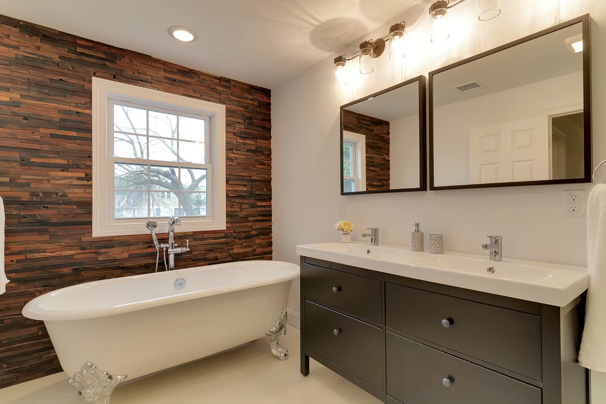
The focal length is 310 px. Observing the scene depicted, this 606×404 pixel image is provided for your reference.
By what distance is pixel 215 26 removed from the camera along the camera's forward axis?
2257 millimetres

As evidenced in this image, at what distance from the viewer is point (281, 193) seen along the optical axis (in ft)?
11.0

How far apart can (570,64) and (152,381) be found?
118 inches

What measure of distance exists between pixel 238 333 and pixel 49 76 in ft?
7.60

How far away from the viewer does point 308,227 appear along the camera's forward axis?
2972 mm

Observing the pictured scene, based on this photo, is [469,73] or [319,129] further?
[319,129]

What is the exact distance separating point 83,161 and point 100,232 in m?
0.56

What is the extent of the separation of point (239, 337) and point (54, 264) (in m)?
1.45

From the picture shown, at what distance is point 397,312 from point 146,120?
2.63 metres

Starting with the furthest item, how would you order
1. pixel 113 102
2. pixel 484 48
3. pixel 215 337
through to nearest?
pixel 113 102
pixel 215 337
pixel 484 48

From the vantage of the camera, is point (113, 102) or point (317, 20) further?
point (113, 102)

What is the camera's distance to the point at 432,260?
1.65 meters

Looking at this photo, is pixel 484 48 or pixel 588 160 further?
pixel 484 48

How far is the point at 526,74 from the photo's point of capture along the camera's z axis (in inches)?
60.3

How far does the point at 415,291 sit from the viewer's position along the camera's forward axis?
148 centimetres

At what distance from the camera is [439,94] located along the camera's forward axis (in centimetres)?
189

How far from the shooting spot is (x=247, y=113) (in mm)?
3342

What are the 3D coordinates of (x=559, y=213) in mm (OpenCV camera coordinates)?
(1197, 53, 1431)

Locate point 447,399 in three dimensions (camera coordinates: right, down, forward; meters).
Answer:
(0.64, 0.87, 1.36)

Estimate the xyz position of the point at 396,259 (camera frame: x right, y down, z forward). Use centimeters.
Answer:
(51, 31, 168)

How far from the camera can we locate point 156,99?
2773mm

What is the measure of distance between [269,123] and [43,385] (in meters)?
2.89

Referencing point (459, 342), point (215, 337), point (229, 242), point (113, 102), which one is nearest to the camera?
point (459, 342)
